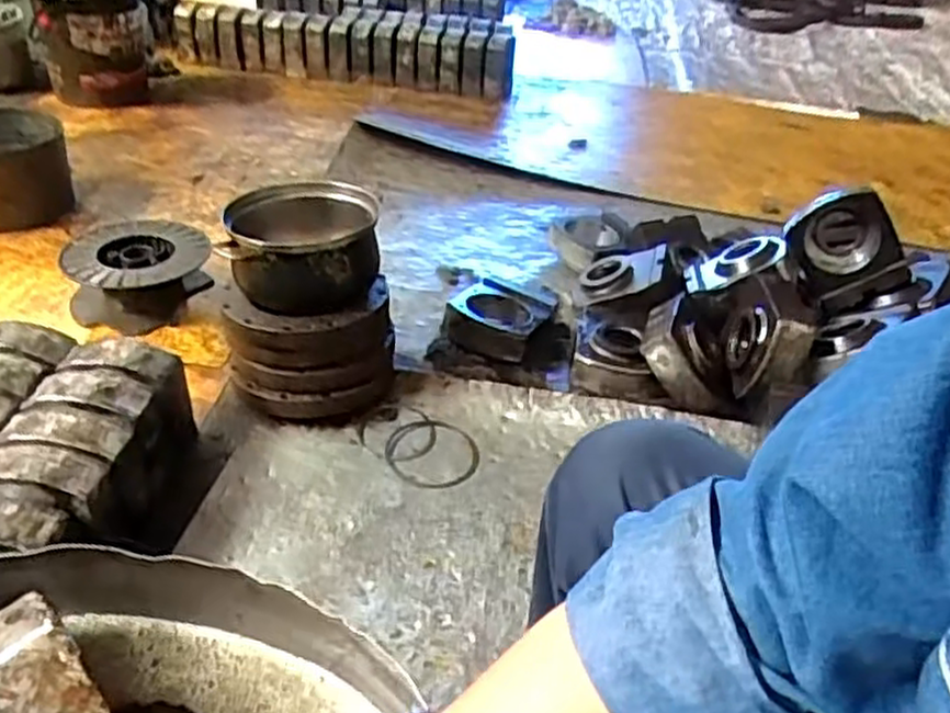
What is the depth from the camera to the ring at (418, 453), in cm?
124.7
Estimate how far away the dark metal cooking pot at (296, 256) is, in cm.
129.9
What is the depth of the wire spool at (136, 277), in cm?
157.6
